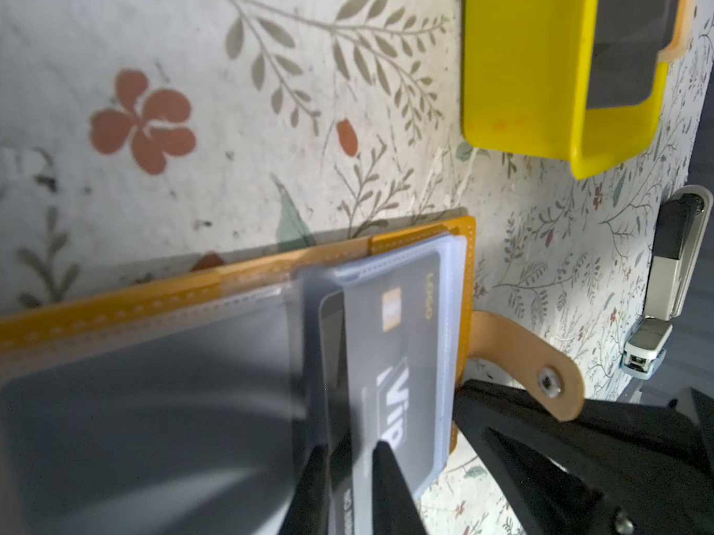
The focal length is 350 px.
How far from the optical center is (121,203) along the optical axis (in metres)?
0.063

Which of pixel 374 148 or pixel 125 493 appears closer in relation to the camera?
pixel 125 493

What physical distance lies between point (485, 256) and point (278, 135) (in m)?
0.111

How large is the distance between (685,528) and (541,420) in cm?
4.2

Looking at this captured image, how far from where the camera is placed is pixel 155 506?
71mm

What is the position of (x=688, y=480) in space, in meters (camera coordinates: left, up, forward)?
(-0.100, -0.060, 0.108)

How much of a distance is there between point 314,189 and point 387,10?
50 mm

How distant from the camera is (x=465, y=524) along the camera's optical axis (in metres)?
0.205

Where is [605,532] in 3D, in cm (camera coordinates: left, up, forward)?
(-8.4, -8.4, 12.0)

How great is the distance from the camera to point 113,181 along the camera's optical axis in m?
0.061

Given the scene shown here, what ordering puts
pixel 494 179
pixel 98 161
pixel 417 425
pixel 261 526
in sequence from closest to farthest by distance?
pixel 98 161 < pixel 261 526 < pixel 417 425 < pixel 494 179

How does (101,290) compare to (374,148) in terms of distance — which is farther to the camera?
(374,148)

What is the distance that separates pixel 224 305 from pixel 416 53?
0.287ft

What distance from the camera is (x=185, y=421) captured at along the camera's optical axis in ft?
0.239

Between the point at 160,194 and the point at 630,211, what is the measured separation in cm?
38.1

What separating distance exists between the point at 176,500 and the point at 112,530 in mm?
12

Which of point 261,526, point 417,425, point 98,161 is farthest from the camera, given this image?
point 417,425

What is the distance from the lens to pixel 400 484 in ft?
0.255

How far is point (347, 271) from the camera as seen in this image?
92mm

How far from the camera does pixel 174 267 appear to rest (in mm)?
71

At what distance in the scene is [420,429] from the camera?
128 mm

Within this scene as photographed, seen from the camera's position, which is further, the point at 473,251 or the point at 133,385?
the point at 473,251

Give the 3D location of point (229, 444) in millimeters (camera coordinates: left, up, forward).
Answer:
(29, -38, 80)
